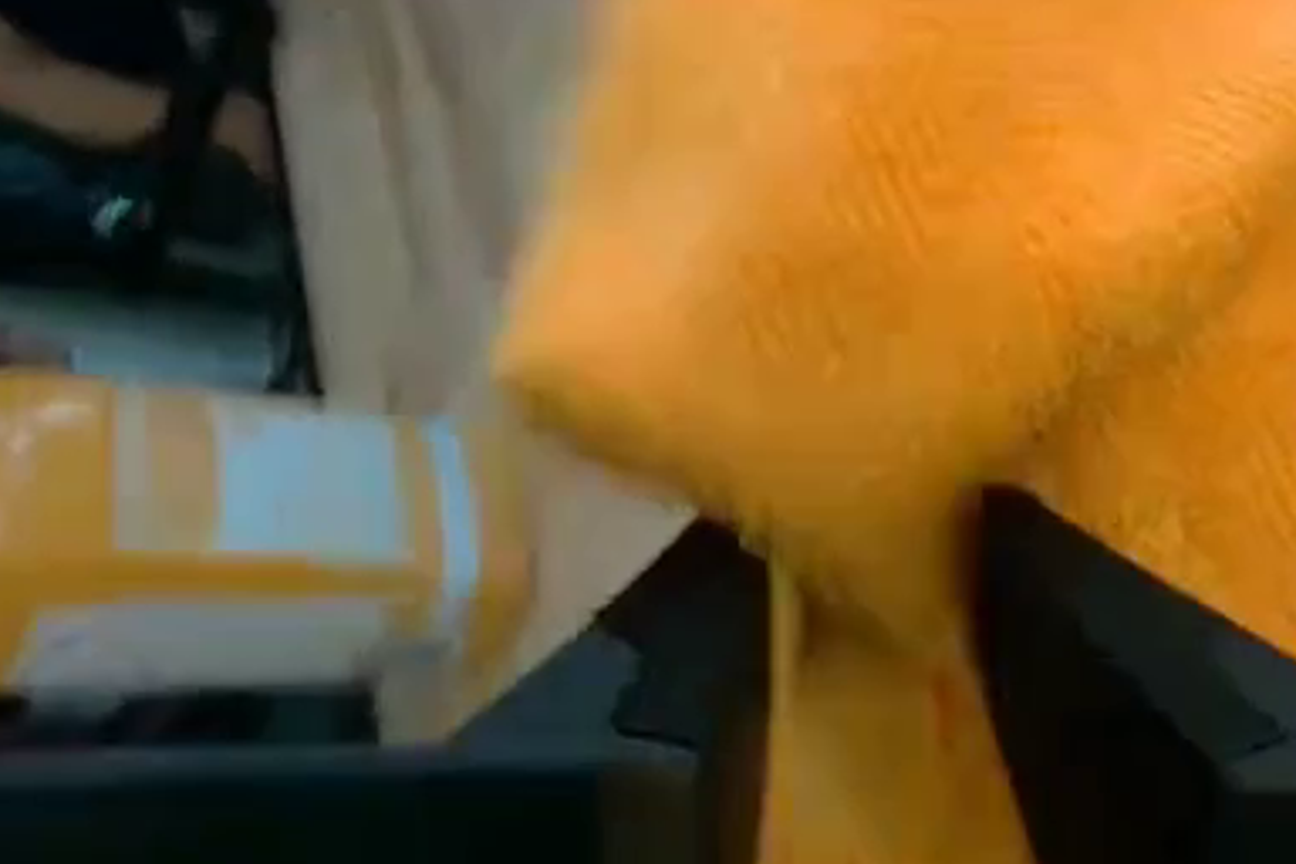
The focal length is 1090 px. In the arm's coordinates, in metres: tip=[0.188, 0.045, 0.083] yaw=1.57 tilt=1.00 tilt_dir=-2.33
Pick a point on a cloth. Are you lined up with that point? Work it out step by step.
Cloth: at (875, 582)
Going straight down, the gripper lands at: (901, 533)
Error right in the image ≈ 0.008 m (measured parallel to the ground, though from here the point appears left of the landing spot)
Error up in the image ≈ -0.005 m
Image right, in the arm's axes = (cos(yaw), sin(yaw)) = (cos(1.57), sin(1.57)) = (0.001, 1.000)
Image up, in the arm's axes = (-sin(yaw), cos(yaw)) = (-1.000, 0.001)
Move = error right * image right + error up * image up = 0.008 * (0.001, 1.000) + (-0.005) * (-1.000, 0.001) = (0.005, 0.008) m
New position = tip + move = (0.188, 0.045) + (0.005, 0.008) = (0.193, 0.053) m
Distance to move = sqrt(0.005^2 + 0.008^2) = 0.009 m
Lined up (within 0.02 m)? 0.009 < 0.02, so yes
